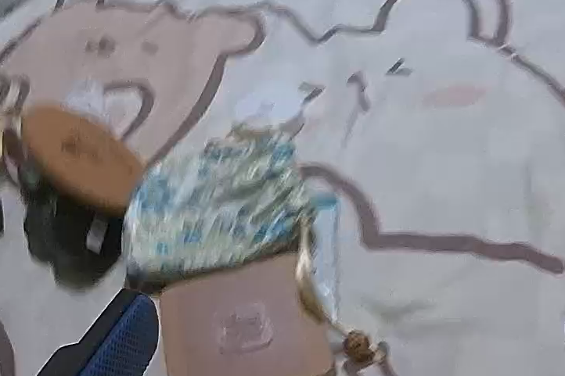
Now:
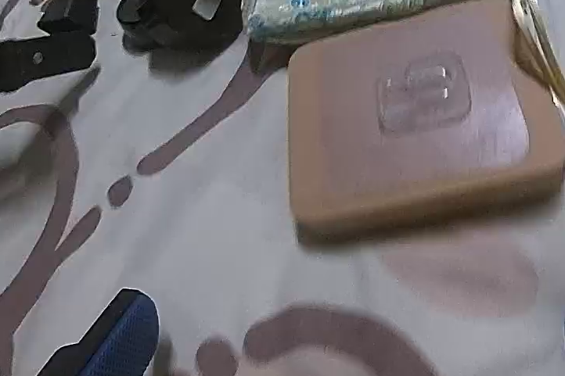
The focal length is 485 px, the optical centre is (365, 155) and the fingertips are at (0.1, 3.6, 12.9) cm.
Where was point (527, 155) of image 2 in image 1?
[308, 367]
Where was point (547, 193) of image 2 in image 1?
out of view
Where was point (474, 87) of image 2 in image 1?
[275, 324]
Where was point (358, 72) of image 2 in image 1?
[204, 312]
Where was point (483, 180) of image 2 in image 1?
out of view
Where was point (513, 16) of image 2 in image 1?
[297, 277]
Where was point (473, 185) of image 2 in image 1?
out of view
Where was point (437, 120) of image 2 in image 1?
[254, 346]
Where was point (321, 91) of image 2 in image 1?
[182, 324]
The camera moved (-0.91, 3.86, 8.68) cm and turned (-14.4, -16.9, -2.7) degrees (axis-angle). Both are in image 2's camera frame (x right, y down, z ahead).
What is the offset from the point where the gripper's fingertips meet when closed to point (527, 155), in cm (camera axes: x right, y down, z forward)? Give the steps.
Match in image 1: (308, 367)
Lens distortion: too large to triangulate
Estimated depth ≈ 11.4 cm
Right of the camera ≈ 4.0 cm
Down from the camera ≈ 0.0 cm
Offset = (right, down, depth) − fingertips = (4.0, 0.0, 11.4) − (0.1, 3.6, 12.9) = (3.9, -3.6, -1.5) cm
Between the fingers? no
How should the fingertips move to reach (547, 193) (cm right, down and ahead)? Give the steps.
Match in image 1: out of view, so can't triangulate
Estimated depth ≈ 12.4 cm
Right of the camera ≈ 4.9 cm
Down from the camera ≈ 1.0 cm
Offset = (right, down, depth) − fingertips = (4.9, 1.0, 12.4) − (0.1, 3.6, 12.9) = (4.8, -2.6, -0.5) cm
Between the fingers? no
